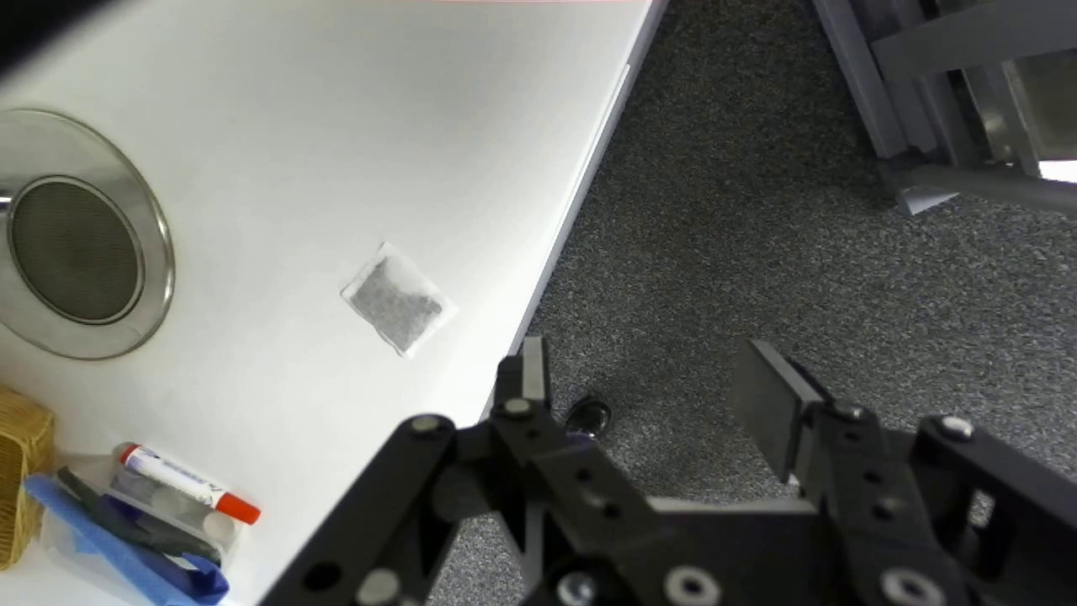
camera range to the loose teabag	0.494 metres.
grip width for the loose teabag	0.077 metres.
